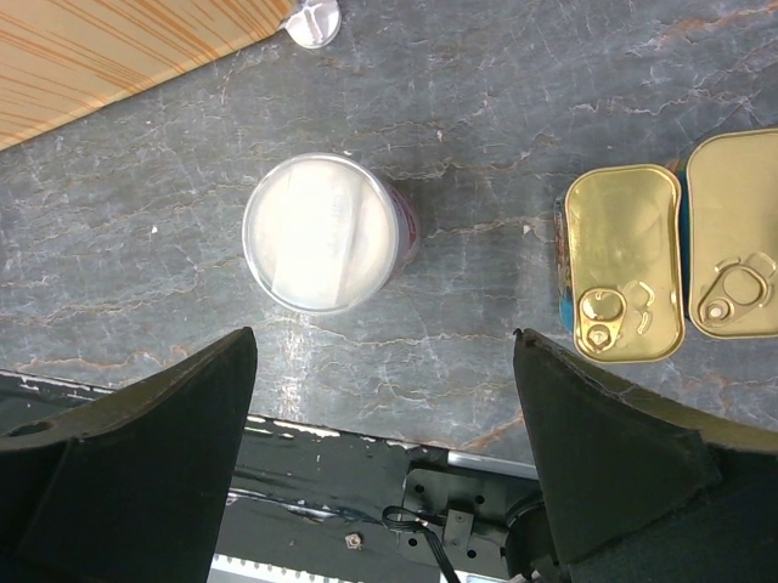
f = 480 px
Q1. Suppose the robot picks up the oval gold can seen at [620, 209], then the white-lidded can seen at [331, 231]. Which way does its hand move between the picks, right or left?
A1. left

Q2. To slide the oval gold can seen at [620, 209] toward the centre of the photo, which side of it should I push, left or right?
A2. right

